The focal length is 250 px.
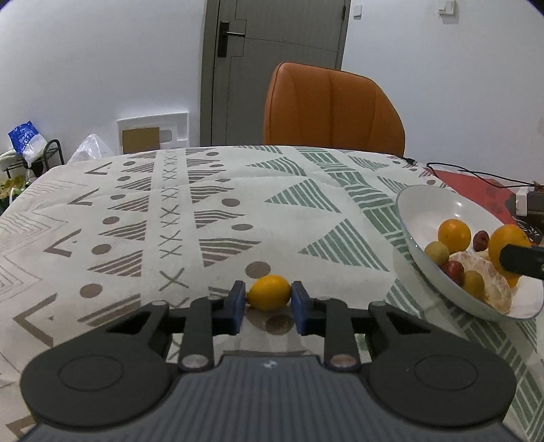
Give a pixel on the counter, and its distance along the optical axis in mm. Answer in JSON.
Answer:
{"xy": [203, 211], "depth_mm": 237}

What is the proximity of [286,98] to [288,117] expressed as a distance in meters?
0.050

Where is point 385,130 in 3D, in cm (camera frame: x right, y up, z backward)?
(35.9, 29.8, -68.7)

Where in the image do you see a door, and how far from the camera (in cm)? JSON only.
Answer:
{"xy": [249, 73], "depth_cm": 132.7}

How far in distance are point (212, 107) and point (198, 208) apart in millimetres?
1387

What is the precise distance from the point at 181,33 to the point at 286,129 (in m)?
1.146

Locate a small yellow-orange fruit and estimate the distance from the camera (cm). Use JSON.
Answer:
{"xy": [269, 292], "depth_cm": 15.0}

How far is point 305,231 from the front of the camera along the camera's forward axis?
0.753ft

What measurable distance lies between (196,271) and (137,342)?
0.366 feet

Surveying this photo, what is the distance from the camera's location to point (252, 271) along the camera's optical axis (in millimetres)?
183

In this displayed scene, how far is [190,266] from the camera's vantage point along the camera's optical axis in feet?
0.573

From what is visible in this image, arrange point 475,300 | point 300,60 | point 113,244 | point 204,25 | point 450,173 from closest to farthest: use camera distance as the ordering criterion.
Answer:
point 475,300 → point 113,244 → point 450,173 → point 204,25 → point 300,60

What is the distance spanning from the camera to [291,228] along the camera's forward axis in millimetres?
230

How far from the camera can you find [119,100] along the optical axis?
1.195 meters

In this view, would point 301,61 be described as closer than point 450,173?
No

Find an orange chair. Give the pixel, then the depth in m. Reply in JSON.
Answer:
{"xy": [333, 108], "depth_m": 0.671}

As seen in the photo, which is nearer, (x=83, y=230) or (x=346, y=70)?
(x=83, y=230)

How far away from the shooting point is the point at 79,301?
13.4 cm

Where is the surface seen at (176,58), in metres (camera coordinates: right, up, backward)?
(-0.542, 0.978, -1.156)

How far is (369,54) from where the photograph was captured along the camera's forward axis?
111.8 cm

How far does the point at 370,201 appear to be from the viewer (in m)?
0.288
